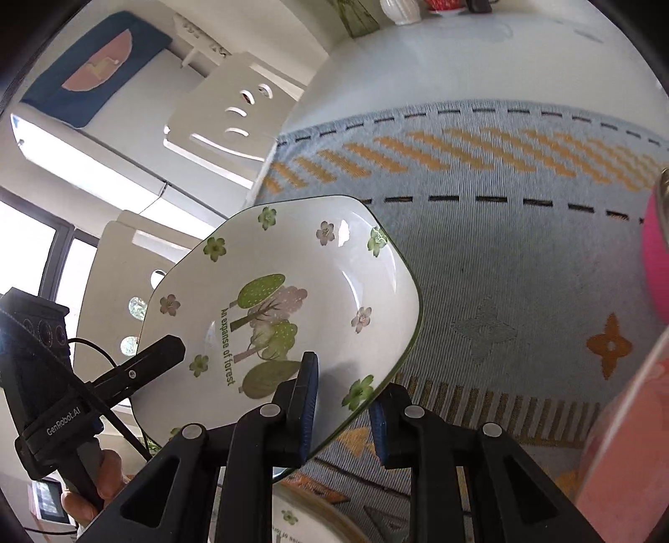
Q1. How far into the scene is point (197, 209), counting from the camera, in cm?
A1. 80

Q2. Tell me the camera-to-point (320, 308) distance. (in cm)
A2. 15

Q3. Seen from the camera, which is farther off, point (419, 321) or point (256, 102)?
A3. point (256, 102)

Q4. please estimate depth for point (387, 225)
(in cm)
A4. 21

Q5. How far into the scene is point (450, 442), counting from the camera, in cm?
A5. 6

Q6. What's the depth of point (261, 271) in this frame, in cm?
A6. 18

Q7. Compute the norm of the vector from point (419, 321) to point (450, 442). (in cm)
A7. 5

